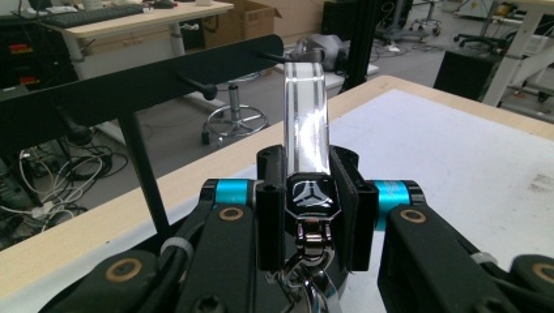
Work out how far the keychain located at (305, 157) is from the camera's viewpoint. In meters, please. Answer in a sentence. The z-distance from the camera to the keychain located at (305, 157) is 0.095 m.
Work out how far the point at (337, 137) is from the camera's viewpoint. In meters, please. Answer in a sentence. The z-distance from the camera to the point at (337, 137) is 0.455 m.
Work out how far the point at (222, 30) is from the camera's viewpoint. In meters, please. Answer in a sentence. The z-distance from the camera to the point at (222, 30) is 2.106 m.
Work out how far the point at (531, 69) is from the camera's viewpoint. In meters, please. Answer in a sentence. The z-distance from the camera to the point at (531, 69) is 1.833 m.
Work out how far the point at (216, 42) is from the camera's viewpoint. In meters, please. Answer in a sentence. The z-distance from the camera to the point at (216, 42) is 2.207 m.
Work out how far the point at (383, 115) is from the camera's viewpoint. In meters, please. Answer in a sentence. The z-distance from the camera to the point at (383, 115) is 0.520 m.
